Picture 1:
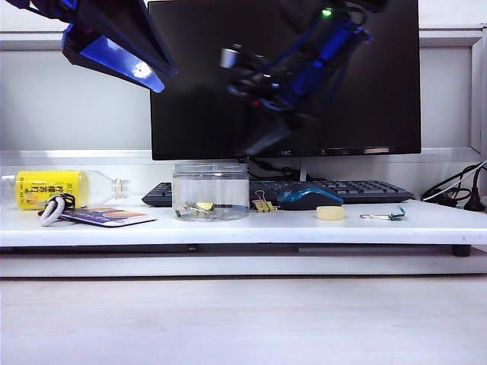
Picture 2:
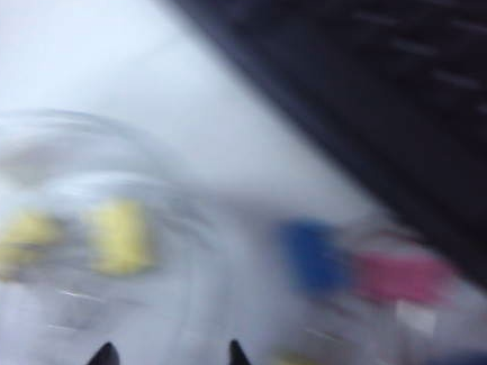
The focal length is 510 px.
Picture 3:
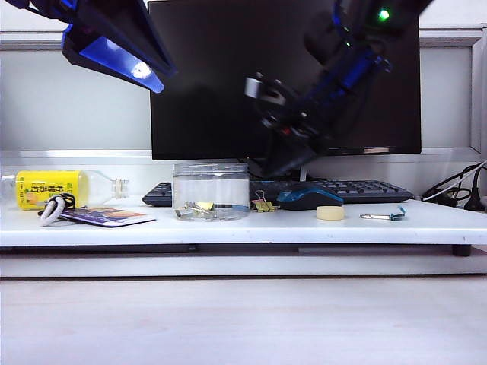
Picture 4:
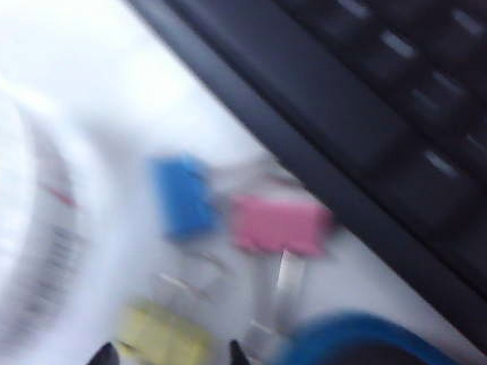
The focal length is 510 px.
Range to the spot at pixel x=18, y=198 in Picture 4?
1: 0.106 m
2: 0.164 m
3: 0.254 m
2
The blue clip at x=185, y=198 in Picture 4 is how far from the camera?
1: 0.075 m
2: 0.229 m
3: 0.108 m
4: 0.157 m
4
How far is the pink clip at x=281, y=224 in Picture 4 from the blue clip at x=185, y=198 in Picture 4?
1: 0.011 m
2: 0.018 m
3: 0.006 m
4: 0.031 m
4
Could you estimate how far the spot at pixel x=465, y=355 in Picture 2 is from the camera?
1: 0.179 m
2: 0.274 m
1
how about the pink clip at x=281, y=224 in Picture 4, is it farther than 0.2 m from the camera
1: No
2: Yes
1
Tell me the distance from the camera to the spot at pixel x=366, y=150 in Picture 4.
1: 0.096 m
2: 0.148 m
2
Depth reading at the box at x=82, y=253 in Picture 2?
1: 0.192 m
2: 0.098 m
1
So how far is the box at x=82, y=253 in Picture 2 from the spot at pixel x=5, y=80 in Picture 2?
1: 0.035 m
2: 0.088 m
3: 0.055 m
2
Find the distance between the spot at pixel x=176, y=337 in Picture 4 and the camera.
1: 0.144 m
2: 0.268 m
1
